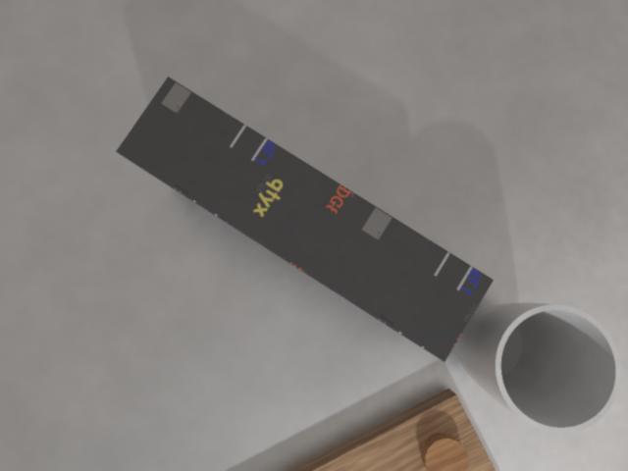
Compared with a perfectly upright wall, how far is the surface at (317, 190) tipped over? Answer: 90 degrees
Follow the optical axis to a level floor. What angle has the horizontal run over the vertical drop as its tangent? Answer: 6 degrees
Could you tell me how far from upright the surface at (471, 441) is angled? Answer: 90 degrees
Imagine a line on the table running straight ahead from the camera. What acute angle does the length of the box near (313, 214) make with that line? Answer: 58 degrees
